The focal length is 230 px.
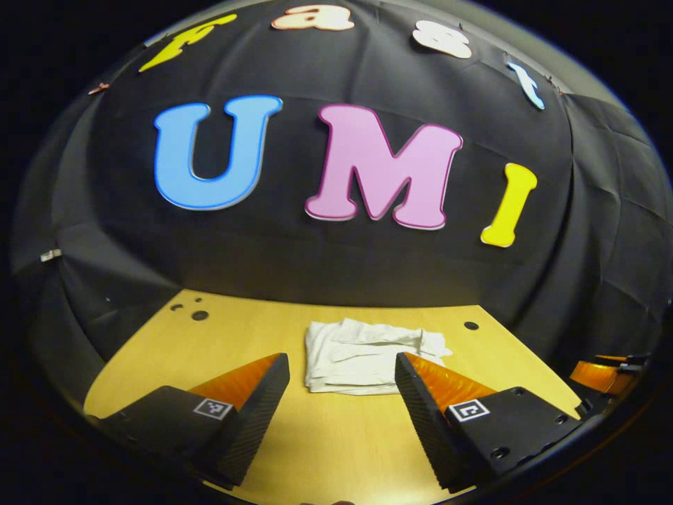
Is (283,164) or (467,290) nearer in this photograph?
(283,164)

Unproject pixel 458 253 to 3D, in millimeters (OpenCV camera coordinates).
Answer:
(349, 2, 578)

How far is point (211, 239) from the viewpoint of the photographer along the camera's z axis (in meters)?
0.509

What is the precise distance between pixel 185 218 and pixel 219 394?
53.1cm

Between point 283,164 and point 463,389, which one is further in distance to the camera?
point 283,164

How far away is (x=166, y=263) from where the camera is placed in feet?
1.791

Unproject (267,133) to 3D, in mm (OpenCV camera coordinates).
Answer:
(-147, -284, 395)

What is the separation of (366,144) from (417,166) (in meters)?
0.128

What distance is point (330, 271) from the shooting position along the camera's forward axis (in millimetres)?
587

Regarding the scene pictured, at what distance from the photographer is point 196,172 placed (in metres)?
0.406

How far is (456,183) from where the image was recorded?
0.473m

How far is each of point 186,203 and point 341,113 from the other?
41.6cm

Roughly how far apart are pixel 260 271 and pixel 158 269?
37.5cm

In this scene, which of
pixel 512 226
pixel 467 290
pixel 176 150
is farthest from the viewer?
pixel 467 290

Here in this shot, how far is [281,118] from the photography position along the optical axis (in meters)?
0.384

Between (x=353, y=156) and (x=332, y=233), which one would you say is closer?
(x=353, y=156)

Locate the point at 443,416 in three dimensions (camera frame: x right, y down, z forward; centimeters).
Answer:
(4.5, 7.9, 6.3)

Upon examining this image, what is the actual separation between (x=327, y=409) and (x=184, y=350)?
0.360m

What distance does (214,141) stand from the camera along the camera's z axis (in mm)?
382

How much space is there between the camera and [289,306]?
0.663 metres

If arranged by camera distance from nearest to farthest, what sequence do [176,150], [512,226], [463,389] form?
1. [463,389]
2. [176,150]
3. [512,226]

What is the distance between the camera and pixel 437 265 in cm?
59.6

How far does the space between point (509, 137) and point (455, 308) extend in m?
0.688
